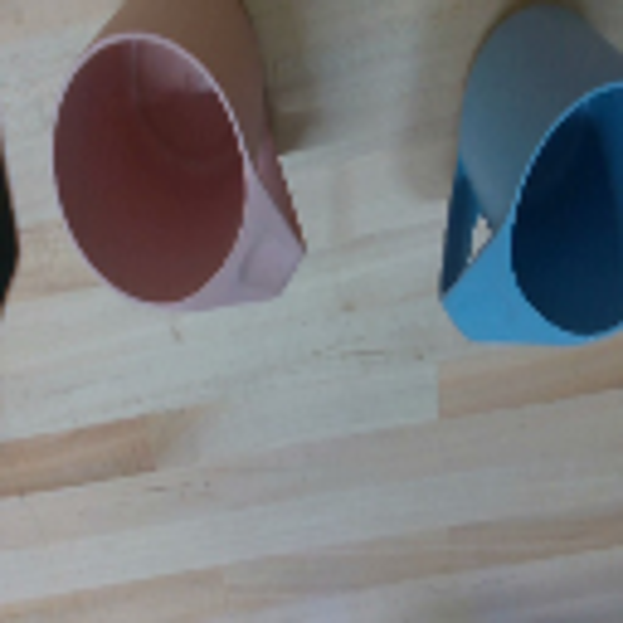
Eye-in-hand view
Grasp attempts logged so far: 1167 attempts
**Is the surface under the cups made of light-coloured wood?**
Yes, it is.

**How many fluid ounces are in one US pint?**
16 fluid ounces

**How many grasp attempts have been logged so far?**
1167 attempts

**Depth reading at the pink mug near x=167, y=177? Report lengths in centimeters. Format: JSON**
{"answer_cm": 31.2}

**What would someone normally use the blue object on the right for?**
Drinking from

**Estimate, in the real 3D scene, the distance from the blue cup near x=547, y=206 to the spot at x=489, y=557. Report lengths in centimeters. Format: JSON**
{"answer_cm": 20.7}

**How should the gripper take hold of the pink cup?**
Grip it gently by the handle or the rim so it doesn't tip over.

